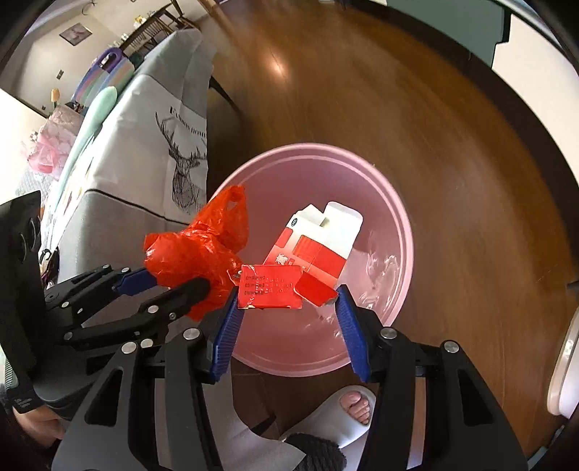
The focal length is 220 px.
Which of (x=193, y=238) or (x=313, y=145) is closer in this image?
(x=193, y=238)

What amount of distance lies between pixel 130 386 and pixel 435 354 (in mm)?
110

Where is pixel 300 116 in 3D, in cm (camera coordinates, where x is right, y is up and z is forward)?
(3.4, 37.7, 61.9)

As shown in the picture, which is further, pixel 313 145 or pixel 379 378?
pixel 313 145

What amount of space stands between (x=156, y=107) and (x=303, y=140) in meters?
0.401

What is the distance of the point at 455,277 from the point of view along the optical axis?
361 millimetres

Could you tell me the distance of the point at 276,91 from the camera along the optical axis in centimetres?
70.3

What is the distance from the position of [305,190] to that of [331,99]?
0.493 meters

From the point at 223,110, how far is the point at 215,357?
0.952 m

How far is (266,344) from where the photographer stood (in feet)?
0.750

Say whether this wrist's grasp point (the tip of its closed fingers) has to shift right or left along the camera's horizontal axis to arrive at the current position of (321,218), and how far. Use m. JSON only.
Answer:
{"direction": "right", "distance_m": 0.024}

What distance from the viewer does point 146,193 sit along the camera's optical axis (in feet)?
0.928

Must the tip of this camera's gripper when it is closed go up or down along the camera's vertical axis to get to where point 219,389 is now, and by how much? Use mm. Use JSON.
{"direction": "down", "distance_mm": 206}

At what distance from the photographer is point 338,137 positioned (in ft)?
1.797

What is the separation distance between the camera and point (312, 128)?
0.587 meters

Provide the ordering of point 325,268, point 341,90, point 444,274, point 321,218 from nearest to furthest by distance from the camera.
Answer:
point 325,268
point 321,218
point 444,274
point 341,90

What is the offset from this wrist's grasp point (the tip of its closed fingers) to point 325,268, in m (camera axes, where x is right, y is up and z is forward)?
(0.024, 0.015, 0.024)

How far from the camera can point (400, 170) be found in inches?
18.16

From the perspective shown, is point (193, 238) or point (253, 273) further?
point (193, 238)

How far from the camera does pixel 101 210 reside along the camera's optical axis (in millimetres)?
199

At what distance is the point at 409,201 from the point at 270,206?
0.318 meters

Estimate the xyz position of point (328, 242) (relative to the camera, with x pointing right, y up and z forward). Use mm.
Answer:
(29, -3, 164)

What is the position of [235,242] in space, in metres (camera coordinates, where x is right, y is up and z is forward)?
(-0.050, -0.005, 0.202)

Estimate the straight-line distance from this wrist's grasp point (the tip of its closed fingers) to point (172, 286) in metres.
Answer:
0.091

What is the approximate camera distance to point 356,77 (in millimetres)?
589

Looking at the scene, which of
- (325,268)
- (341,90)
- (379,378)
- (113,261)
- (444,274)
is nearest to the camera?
(379,378)

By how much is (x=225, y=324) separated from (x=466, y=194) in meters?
0.545
